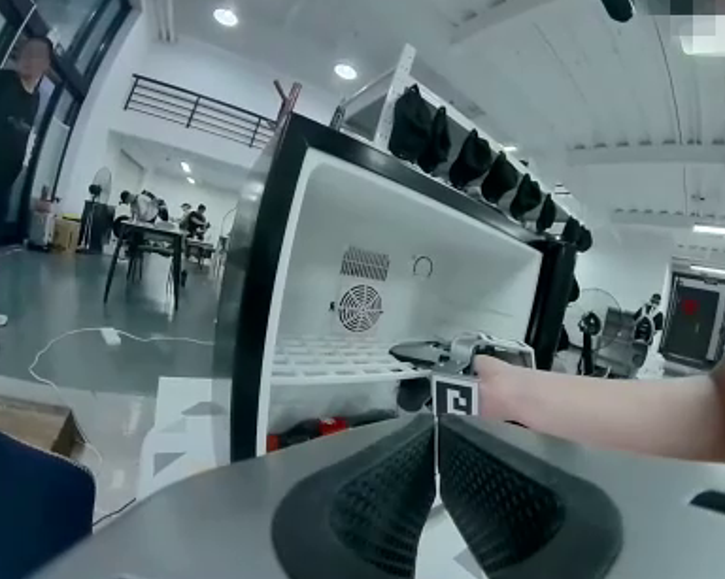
What's the range from the camera to pixel (457, 223) in cm? -> The z-distance from the camera to pixel (457, 223) is 30.7 cm.
Work out how far pixel (197, 442) is from the camera's viewpoint. Report lengths in cm. -> The distance between the lens and pixel (197, 442) is 47.1 cm.
how much behind pixel (455, 310) is pixel (557, 215)
Report lengths in cm. -> Along the optical axis, pixel (557, 215) is offset behind pixel (455, 310) by 110.6 cm.
Give me the depth of pixel (448, 110). Report lengths in cm. -> Pixel (448, 110) lies at roughly 97.9 cm from the camera.
From where this photo was taken, how far away is pixel (255, 451) in cm? -> In camera coordinates, pixel (255, 451) has a depth of 22.6 cm.
the depth at pixel (640, 93) in cm? -> Pixel (640, 93) sits 119.1 cm from the camera.
